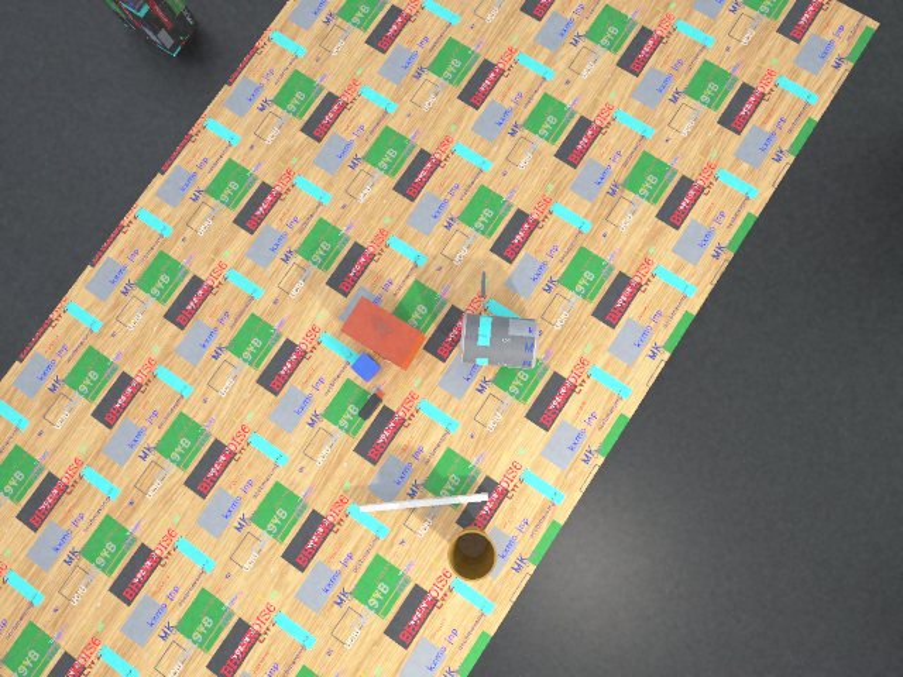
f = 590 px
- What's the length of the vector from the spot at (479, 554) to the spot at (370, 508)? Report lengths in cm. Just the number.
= 17
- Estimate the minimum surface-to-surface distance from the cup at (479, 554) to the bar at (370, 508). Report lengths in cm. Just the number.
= 3
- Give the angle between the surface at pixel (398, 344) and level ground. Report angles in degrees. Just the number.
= 0
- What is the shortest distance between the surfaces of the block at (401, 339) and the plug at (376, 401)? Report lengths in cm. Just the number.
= 4
